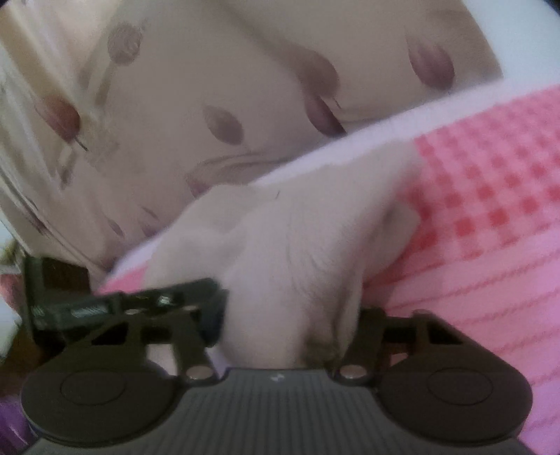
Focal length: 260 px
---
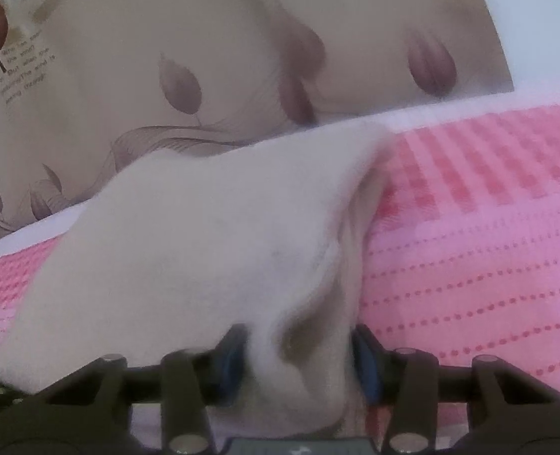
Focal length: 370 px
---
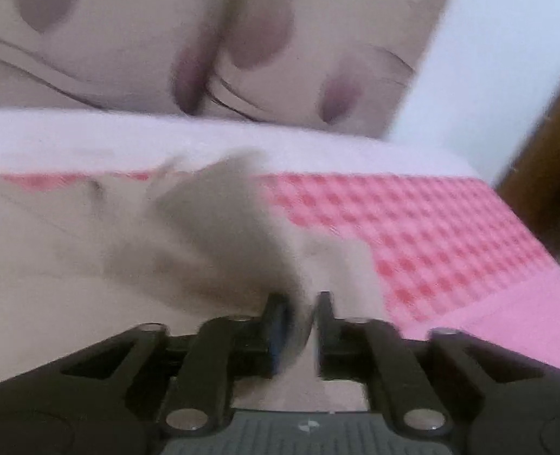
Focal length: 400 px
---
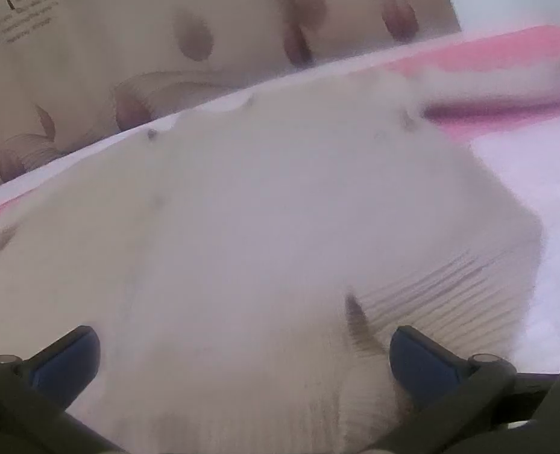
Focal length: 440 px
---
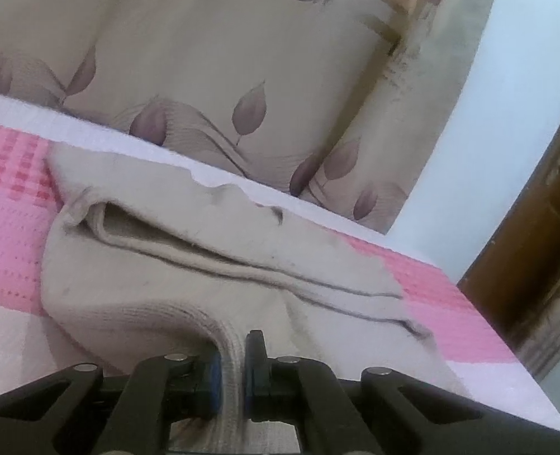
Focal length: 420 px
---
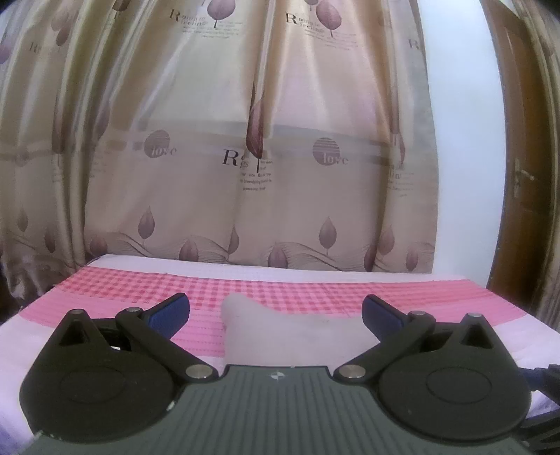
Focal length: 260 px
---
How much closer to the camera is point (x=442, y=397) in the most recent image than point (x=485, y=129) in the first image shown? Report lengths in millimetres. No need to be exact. 128 mm
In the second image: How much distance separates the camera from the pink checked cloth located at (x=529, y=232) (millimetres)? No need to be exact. 176 mm
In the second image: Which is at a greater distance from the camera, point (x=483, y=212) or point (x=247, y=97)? point (x=247, y=97)
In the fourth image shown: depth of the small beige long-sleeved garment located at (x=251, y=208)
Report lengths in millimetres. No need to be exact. 311 mm
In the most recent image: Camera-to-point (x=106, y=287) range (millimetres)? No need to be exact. 461 mm
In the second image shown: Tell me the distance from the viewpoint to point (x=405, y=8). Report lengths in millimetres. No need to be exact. 343 mm
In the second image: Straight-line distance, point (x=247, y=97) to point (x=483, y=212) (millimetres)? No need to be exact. 328 mm
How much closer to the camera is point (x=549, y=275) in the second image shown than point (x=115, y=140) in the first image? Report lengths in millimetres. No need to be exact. 263 mm
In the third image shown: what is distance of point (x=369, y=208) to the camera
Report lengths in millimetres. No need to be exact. 338 mm
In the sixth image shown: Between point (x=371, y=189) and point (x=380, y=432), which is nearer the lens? point (x=380, y=432)
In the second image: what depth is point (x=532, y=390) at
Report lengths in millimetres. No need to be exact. 62 mm
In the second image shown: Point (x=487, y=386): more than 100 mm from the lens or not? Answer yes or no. no
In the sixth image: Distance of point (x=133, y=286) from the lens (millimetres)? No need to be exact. 495 mm
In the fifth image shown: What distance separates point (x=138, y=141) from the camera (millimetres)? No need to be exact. 564 mm
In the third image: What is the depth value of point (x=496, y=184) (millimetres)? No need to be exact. 730 mm
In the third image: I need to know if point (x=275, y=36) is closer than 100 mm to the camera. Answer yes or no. no
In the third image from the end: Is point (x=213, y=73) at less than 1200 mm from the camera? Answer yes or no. yes
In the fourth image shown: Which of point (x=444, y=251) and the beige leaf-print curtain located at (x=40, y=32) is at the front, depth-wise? point (x=444, y=251)
